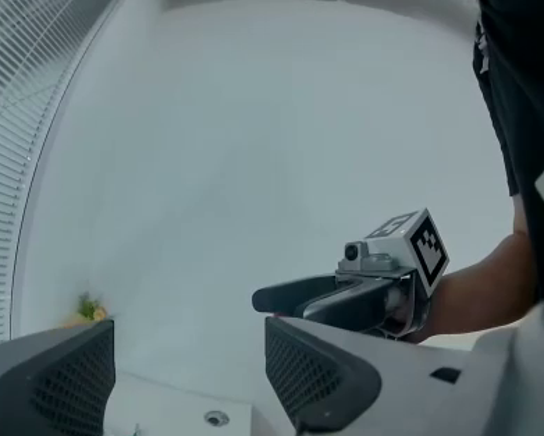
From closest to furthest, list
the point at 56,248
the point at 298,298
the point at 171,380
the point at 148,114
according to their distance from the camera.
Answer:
the point at 298,298, the point at 56,248, the point at 171,380, the point at 148,114

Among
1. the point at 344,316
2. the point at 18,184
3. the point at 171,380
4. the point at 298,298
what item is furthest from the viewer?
the point at 171,380

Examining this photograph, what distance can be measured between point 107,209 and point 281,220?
613mm

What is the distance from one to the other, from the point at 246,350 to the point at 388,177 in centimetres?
70.5

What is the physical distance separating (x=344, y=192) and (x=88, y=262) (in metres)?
0.891

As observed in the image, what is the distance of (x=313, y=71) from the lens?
0.790 metres

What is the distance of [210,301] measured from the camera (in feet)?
1.905

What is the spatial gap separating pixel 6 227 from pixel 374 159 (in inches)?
43.76

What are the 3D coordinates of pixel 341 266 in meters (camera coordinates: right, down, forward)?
(0.083, 0.056, 0.254)

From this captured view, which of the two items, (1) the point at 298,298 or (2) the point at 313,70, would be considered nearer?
(1) the point at 298,298

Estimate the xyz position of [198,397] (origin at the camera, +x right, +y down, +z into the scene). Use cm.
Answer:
(-17.8, 54.0, 48.5)

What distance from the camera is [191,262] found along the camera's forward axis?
60.0cm

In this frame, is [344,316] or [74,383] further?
[344,316]

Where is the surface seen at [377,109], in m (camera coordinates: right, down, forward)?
(0.426, -0.405, 0.773)

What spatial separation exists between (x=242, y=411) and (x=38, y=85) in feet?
3.631

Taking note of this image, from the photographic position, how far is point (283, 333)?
8.4 centimetres

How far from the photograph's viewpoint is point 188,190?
644 millimetres

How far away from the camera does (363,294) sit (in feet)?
0.567

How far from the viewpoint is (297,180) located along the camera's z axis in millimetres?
680

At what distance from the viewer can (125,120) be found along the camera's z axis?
26.51 inches

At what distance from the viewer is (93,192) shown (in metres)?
0.546

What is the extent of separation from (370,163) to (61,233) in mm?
1018

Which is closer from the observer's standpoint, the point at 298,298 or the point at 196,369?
the point at 298,298
